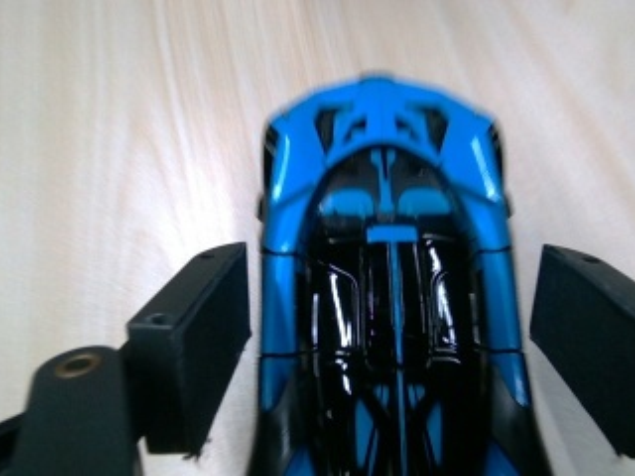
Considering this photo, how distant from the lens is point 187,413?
6.8cm

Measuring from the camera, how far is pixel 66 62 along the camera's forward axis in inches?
6.47

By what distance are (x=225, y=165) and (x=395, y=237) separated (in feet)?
0.23

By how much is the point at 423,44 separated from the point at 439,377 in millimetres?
128

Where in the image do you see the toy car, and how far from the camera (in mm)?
(389, 288), 95 mm

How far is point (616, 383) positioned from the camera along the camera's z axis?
0.07 metres

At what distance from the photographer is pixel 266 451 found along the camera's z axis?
76 mm

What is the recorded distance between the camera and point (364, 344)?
0.09 meters

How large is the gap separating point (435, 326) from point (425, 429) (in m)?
0.03

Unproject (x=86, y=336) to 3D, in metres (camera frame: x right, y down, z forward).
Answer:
(-0.066, 0.028, 0.128)

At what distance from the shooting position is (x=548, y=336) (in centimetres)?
8.6

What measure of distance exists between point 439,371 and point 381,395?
0.45 inches

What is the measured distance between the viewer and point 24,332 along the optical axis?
129 millimetres

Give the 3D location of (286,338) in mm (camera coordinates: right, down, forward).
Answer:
(-6, 20, 89)

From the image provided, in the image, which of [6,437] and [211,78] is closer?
[6,437]

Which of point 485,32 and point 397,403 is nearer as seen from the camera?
point 397,403

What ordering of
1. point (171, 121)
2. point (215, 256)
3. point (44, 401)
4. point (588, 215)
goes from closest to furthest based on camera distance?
point (44, 401)
point (215, 256)
point (588, 215)
point (171, 121)

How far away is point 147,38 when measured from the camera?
16.6 cm
